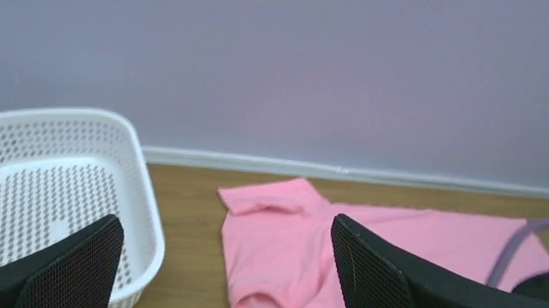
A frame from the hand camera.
Distance the end effector must still advance to come level with the pink t-shirt at (287,307) (cm)? No need to be exact. Answer in JSON.
Answer:
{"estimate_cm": 11}
Which way is the pink t-shirt at (287,307) from the fingertips, left or right, and how far (cm)? No need to be exact. Answer in JSON. Use signs: + is right.
Answer:
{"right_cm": 7}
